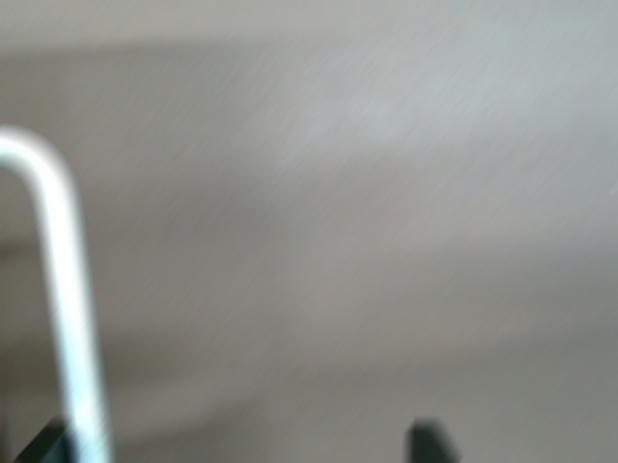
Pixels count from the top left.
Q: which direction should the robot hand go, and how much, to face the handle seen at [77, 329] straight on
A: The move is 0.040 m to the left and 0.045 m up.
